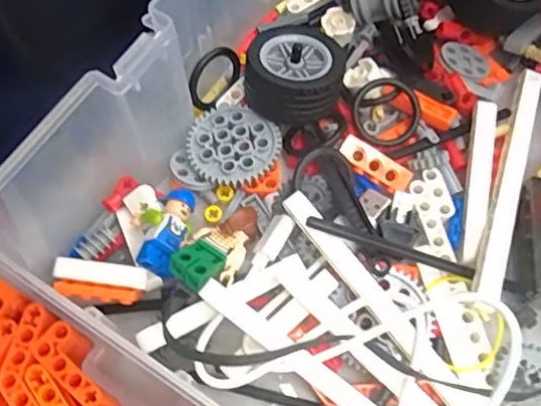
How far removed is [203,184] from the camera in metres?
0.242

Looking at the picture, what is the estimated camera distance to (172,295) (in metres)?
0.216

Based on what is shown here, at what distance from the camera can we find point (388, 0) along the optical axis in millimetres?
261

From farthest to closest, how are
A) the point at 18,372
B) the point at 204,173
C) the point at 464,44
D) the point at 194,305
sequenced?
the point at 464,44
the point at 204,173
the point at 194,305
the point at 18,372

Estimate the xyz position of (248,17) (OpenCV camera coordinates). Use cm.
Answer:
(-1.1, -9.0, 28.3)

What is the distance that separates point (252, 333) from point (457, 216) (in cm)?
9.9

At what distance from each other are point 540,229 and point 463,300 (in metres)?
0.039

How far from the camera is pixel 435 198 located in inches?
9.46

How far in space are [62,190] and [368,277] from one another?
130 millimetres

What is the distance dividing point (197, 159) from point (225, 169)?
0.045 feet

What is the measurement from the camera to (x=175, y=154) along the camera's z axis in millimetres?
249

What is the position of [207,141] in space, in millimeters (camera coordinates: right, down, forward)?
(-27, -26, 246)

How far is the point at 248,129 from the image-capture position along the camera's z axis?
0.812ft

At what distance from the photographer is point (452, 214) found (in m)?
0.237

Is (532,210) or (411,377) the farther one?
(532,210)

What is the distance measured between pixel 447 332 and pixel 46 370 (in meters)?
0.148

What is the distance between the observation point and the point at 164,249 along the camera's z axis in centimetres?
22.2

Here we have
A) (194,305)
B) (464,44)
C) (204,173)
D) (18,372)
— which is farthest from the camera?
(464,44)

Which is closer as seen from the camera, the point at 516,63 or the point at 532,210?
the point at 532,210

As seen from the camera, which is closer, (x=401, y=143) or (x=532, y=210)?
(x=532, y=210)

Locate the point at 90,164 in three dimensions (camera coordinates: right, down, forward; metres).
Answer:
(-0.076, -0.016, 0.240)

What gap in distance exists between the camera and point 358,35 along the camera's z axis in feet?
0.914

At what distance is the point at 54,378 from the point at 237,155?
0.369 feet
